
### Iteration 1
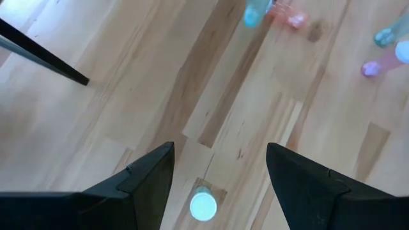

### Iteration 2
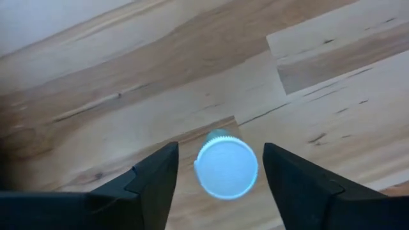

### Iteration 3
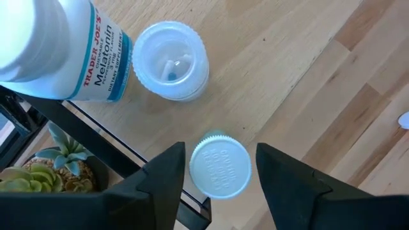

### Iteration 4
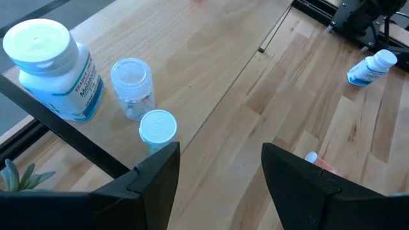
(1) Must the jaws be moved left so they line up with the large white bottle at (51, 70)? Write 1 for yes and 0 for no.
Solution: 1
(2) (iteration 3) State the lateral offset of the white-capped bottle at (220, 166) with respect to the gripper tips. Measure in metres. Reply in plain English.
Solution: Taken left-right from the claw, the white-capped bottle at (220, 166) is located 0.004 m to the left.
